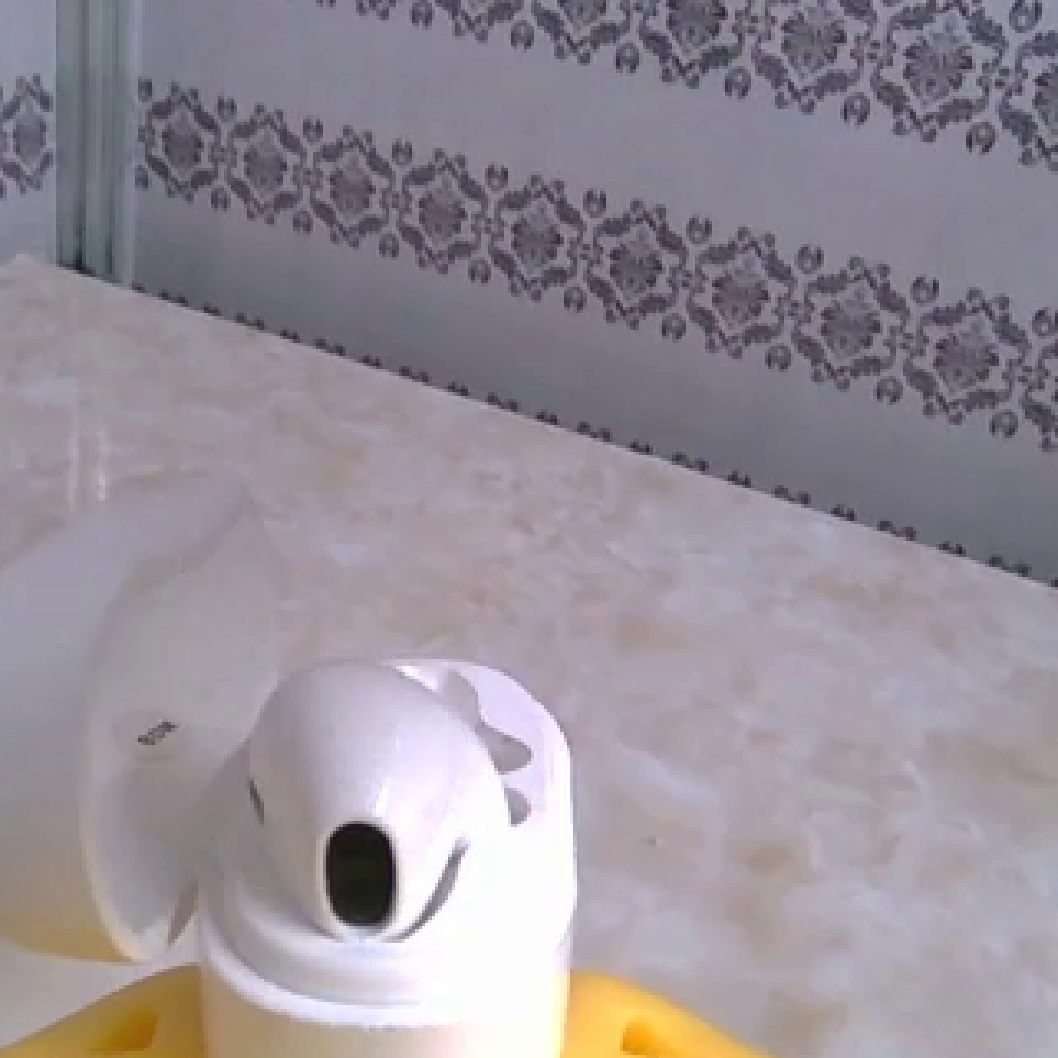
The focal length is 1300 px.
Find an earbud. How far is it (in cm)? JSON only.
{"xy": [370, 772], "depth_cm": 6.4}
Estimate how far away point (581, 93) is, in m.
0.693
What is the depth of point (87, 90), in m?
0.805
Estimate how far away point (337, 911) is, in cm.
6.4
